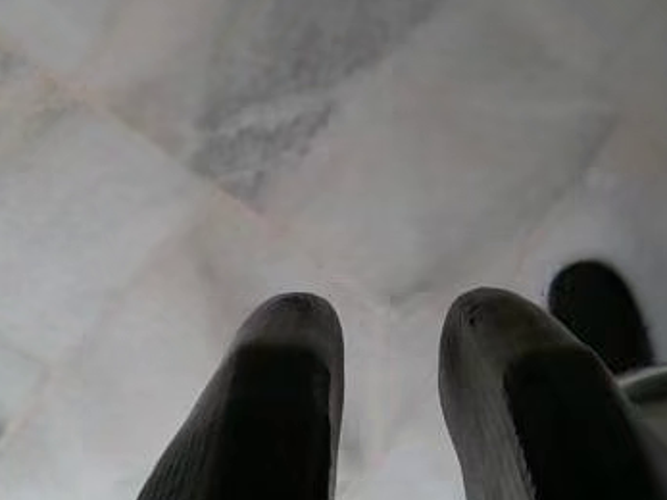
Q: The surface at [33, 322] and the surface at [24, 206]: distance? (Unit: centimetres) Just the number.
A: 11.0
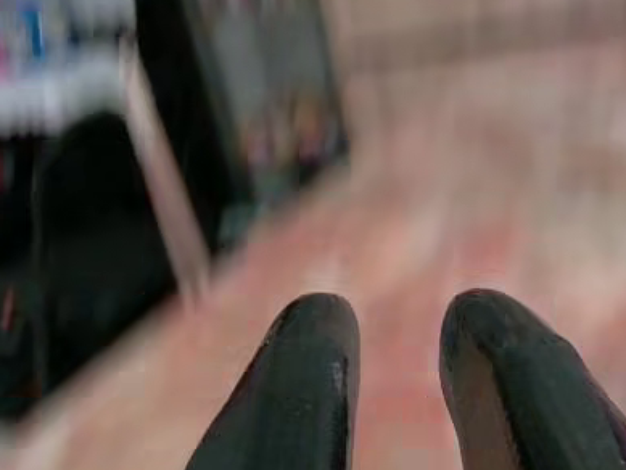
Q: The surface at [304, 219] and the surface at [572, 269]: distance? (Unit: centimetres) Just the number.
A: 20.7
